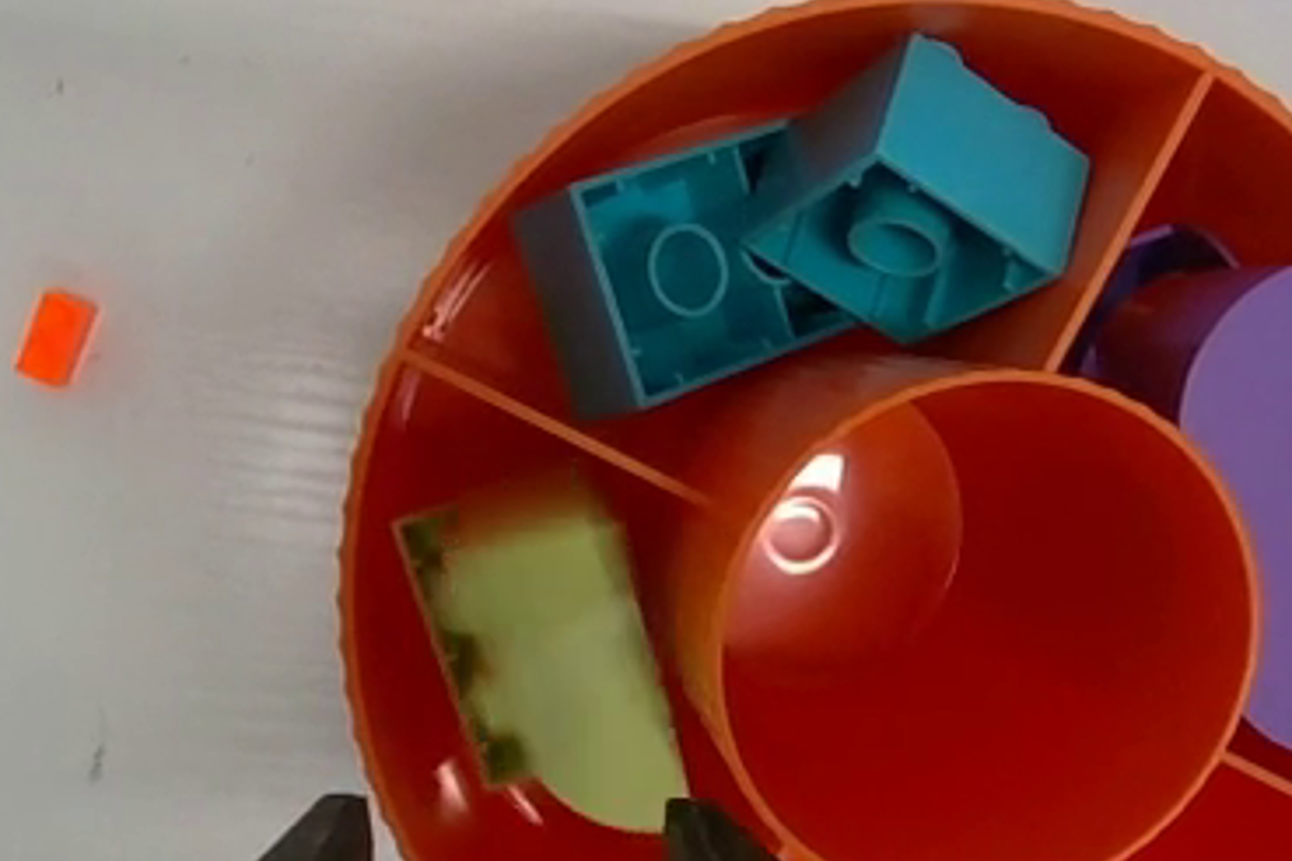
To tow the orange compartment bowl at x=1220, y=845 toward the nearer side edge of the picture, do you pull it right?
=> Yes.
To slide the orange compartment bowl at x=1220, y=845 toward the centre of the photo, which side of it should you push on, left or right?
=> Right.
